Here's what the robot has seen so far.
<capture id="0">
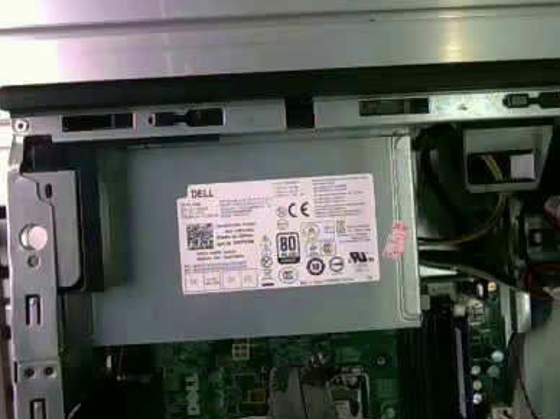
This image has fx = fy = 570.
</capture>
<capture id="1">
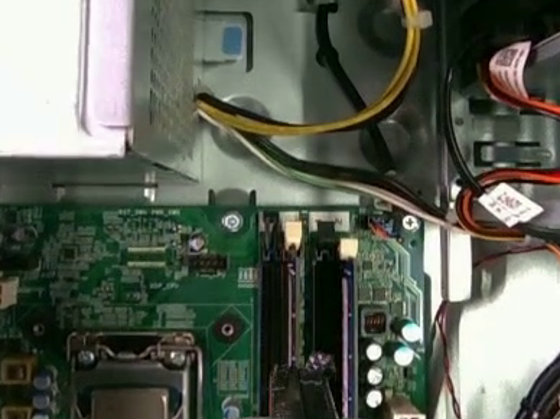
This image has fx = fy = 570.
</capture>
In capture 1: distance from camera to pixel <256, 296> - 23.4 cm
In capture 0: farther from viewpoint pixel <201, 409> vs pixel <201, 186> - pixel <201, 409>
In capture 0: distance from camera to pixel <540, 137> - 23.2 cm
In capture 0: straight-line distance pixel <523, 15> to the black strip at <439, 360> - 23.8 cm
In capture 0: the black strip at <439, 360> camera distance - 37.1 cm
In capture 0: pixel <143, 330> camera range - 22.5 cm
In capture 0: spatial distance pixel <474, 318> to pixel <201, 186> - 23.3 cm
